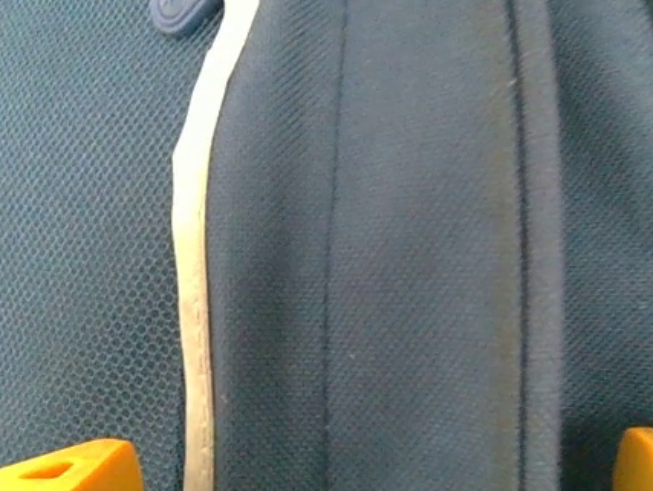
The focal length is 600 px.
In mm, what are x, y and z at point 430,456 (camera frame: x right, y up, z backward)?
(16, -32, -90)

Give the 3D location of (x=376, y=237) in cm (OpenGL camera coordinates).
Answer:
(0.8, 0.1, -9.7)

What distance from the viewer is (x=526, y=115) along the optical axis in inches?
3.44

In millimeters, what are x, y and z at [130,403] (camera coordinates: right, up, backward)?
(-35, -28, -109)

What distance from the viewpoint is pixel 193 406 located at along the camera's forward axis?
0.339 ft

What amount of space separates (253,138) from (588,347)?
0.066 m

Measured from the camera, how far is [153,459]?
0.347 feet

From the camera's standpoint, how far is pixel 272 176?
0.341 feet

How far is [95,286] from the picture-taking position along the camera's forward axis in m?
0.114

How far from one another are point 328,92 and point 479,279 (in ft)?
0.138

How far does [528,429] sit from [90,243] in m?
0.083

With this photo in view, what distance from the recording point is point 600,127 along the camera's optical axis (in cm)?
9.8

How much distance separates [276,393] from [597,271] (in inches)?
2.25

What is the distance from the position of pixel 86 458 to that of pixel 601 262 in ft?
0.276

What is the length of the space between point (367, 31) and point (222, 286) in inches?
2.00

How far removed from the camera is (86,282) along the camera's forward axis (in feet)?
0.375

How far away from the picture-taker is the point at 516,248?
0.085 metres

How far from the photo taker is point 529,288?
0.084 m
